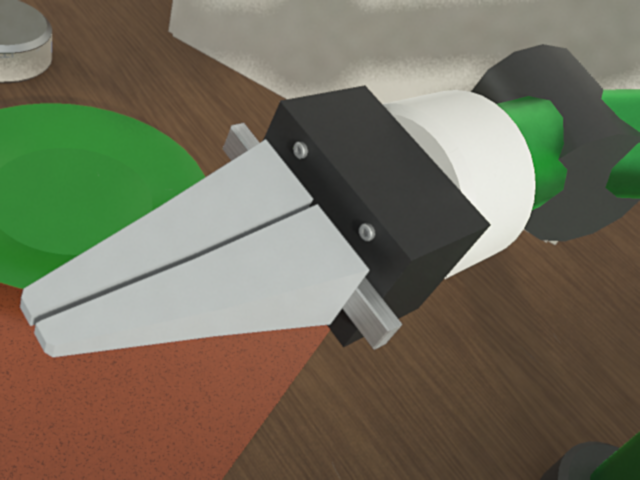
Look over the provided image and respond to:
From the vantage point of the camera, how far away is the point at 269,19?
614 mm

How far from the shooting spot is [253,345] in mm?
433

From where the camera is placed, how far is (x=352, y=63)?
59.9 centimetres

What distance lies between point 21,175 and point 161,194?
9.6 cm

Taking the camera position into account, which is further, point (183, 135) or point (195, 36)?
point (195, 36)

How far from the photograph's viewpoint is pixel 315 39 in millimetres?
603

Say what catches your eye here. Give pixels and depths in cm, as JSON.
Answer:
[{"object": "plate", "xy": [78, 182], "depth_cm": 48.5}]

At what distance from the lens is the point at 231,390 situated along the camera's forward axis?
0.41m

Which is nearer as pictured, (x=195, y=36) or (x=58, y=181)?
(x=58, y=181)

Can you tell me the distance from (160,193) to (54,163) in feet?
0.26

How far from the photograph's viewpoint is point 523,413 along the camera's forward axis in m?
0.46

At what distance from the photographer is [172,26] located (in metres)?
0.67

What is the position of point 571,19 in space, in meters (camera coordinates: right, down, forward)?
(0.186, -0.163, 0.499)

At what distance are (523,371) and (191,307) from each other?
0.37m

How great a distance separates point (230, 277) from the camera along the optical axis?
17.8 centimetres

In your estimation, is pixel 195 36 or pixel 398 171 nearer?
pixel 398 171

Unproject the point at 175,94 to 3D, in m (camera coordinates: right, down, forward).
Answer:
(-0.129, -0.130, 0.603)

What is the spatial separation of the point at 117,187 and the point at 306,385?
7.96 inches
